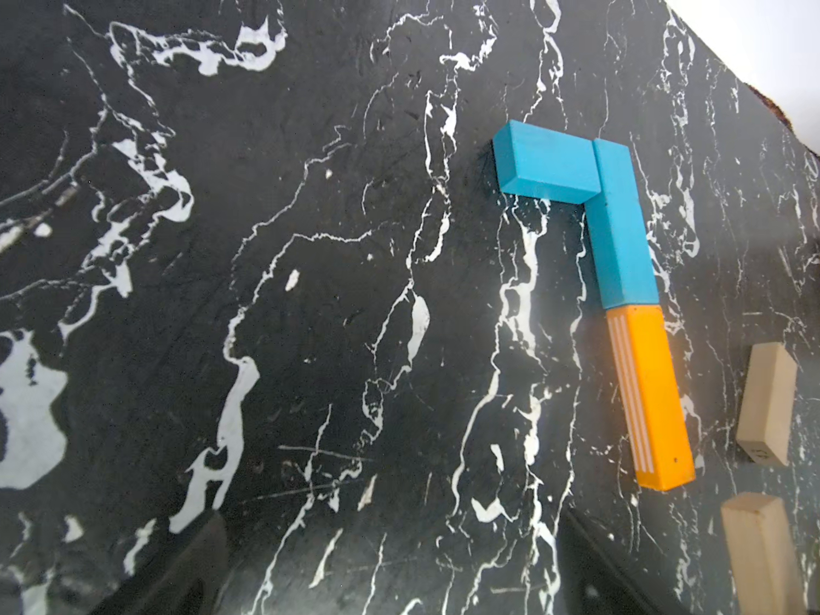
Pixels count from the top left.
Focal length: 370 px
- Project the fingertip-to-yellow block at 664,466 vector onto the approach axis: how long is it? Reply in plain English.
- 0.069 meters along the approach axis.
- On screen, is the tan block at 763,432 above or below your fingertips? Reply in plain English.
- The tan block at 763,432 appears above the fingertips in the picture.
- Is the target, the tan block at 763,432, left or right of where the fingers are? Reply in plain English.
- Right, as far as I can tell.
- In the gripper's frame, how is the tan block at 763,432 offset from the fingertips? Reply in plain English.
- Go 0.226 meters right, 0.071 meters down and 0.108 meters forward.
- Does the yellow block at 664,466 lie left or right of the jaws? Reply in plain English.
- Looks like right.
